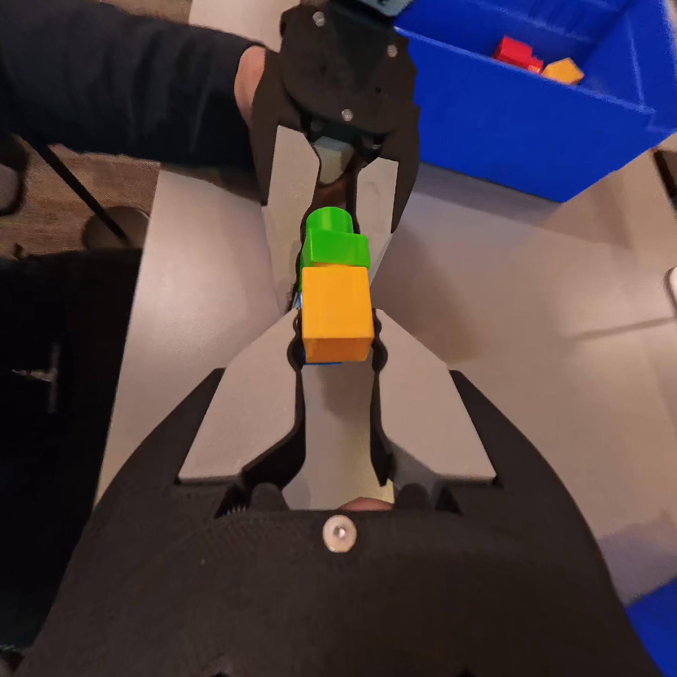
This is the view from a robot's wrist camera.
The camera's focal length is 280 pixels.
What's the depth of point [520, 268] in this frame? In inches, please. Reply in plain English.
Relative to the camera, point [520, 268] sits at a depth of 11.5in.

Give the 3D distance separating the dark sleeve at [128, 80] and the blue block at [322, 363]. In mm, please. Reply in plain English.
The estimated distance from the blue block at [322, 363] to the dark sleeve at [128, 80] is 269mm.

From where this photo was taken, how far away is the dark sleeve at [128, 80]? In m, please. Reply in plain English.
The distance between the lens and the dark sleeve at [128, 80] is 0.217m.

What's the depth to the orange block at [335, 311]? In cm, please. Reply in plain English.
Relative to the camera, the orange block at [335, 311] sits at a depth of 12.5cm.

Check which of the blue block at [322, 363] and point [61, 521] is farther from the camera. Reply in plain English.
Of the blue block at [322, 363] and point [61, 521], the one with the larger depth is point [61, 521].

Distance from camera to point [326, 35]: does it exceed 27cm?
no

